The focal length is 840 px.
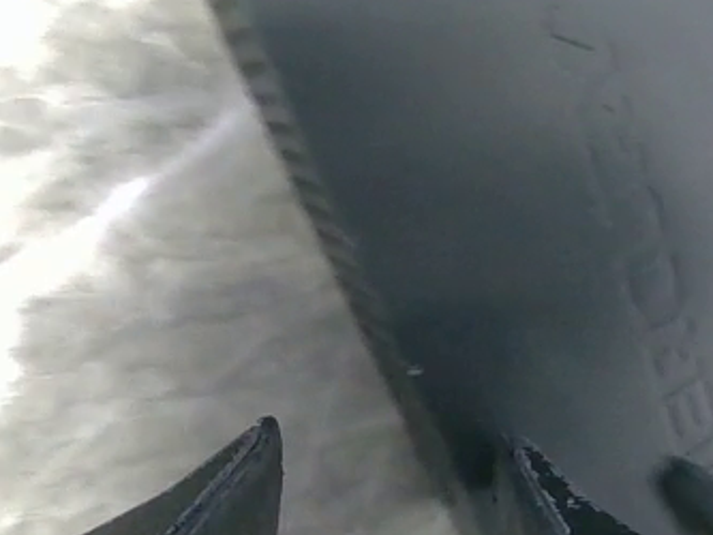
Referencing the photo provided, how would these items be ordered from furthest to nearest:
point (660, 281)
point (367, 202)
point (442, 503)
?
point (442, 503)
point (660, 281)
point (367, 202)

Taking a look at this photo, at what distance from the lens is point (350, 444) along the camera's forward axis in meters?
0.17

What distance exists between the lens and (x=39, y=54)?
0.14 metres

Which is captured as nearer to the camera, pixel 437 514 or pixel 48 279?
pixel 48 279

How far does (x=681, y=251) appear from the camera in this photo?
15.2 cm

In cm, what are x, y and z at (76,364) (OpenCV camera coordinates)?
(-4.8, 1.7, 14.7)

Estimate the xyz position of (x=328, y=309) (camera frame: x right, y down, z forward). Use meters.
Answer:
(-0.005, 0.008, 0.160)

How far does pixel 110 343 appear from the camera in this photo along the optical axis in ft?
0.49

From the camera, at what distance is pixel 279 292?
156 millimetres

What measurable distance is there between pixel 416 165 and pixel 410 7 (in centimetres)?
2.3

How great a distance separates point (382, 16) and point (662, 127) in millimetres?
55

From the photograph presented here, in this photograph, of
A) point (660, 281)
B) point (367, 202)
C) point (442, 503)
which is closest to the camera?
point (367, 202)

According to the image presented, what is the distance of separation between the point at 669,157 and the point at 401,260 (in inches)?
2.09

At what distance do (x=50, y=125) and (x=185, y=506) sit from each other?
0.225ft

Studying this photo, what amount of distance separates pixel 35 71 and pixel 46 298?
0.04 m

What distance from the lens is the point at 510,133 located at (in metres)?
0.14

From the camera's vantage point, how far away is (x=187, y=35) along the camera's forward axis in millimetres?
144

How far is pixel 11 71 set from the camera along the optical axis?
0.14m

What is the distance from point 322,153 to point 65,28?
46mm

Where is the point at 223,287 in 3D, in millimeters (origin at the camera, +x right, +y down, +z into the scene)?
(-23, 4, 153)

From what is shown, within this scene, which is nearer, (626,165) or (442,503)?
(626,165)

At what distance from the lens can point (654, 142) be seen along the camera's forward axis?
0.477 feet

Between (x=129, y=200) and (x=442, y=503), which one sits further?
(x=442, y=503)
